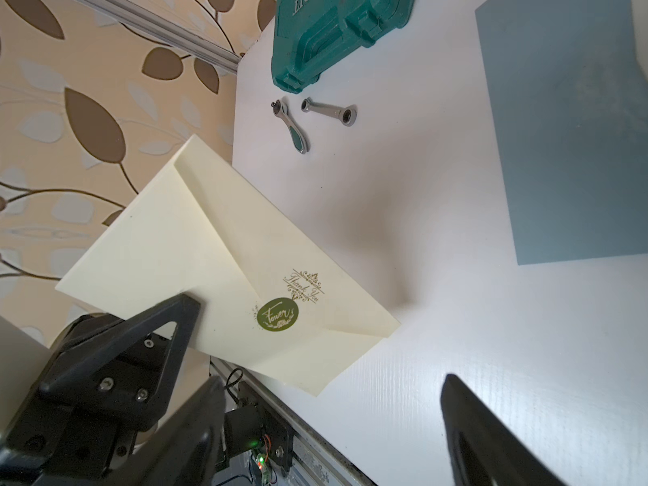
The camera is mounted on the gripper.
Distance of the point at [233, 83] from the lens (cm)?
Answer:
78.7cm
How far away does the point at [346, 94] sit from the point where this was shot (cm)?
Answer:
37.3cm
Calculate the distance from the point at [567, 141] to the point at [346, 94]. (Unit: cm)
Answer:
26.5cm
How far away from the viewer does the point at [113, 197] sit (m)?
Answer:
0.622m
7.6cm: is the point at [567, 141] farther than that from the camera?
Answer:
Yes
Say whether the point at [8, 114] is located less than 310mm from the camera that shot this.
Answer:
No
